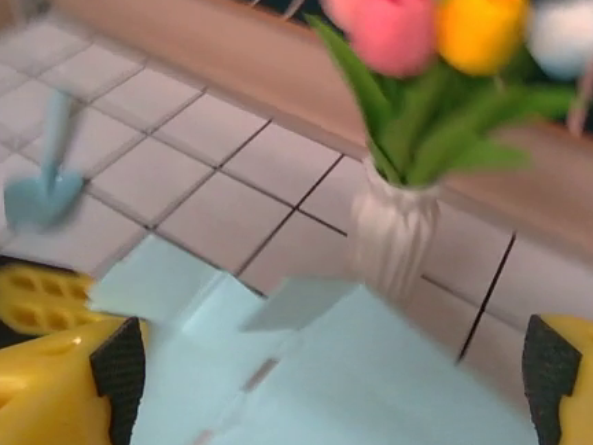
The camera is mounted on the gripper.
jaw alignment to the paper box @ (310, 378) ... left 0.3 inches, then down 4.9 inches
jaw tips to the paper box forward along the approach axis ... 3.9 inches
